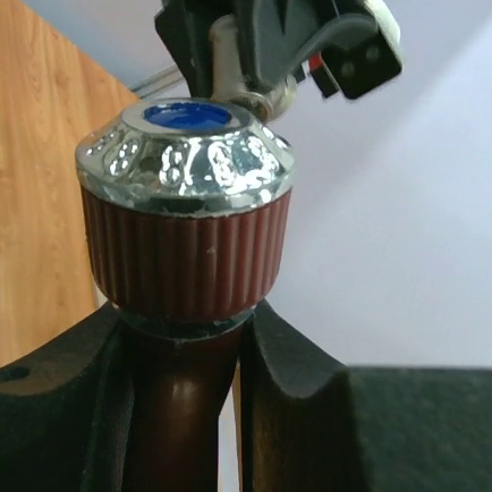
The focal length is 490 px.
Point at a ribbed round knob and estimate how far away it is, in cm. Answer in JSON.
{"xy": [185, 169], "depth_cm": 7.4}
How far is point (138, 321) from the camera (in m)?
0.09
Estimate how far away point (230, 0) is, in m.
0.23
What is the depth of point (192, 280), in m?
0.08
